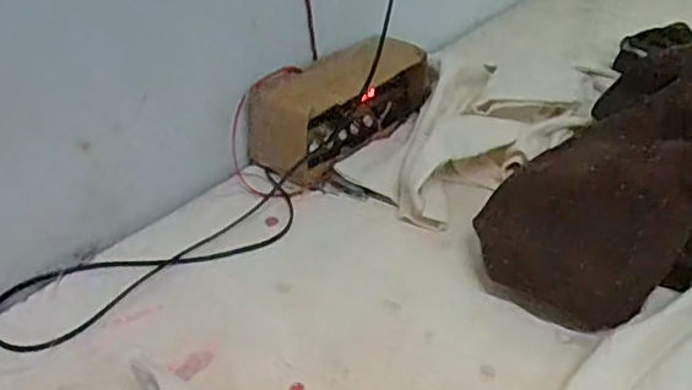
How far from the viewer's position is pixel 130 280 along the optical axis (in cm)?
51.0

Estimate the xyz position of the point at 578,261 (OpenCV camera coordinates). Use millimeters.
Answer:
(160, 46, 473)

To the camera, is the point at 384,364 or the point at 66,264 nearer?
the point at 384,364

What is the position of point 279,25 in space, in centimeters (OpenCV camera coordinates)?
(-6.1, -15.5, 62.5)

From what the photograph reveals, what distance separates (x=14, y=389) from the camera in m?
0.436

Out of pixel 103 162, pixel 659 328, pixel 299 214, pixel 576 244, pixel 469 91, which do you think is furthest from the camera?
pixel 469 91

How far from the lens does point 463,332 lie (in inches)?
18.63

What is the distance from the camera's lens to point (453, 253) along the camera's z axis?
0.542 m

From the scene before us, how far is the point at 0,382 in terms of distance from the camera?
1.448ft

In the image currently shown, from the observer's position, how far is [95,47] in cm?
50.0

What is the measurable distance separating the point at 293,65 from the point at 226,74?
77mm

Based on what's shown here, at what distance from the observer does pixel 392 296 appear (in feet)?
1.653

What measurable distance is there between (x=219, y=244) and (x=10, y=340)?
163 mm

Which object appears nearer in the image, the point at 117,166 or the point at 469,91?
the point at 117,166

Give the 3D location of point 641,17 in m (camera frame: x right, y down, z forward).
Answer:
(0.468, -0.281, 1.090)

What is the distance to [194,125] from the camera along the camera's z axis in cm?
59.0

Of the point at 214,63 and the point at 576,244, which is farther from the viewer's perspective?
the point at 214,63

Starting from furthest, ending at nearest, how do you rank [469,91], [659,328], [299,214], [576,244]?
[469,91]
[299,214]
[576,244]
[659,328]

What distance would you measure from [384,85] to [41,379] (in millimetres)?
398

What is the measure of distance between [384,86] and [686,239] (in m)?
0.319

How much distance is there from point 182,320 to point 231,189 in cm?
15.6

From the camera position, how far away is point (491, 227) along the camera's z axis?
1.679ft

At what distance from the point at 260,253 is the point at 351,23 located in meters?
0.280
